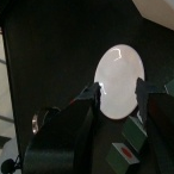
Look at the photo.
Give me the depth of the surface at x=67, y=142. It's about 0.078m away.
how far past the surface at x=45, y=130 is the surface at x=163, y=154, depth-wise The surface at x=163, y=154 is 0.021m farther back.
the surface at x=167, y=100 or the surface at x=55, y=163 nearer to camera The surface at x=55, y=163, by the look of it.
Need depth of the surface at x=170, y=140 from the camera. Its depth is about 0.084m.
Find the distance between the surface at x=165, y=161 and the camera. Maybe 0.106m.
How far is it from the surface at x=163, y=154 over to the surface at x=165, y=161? Approximately 0.003m.
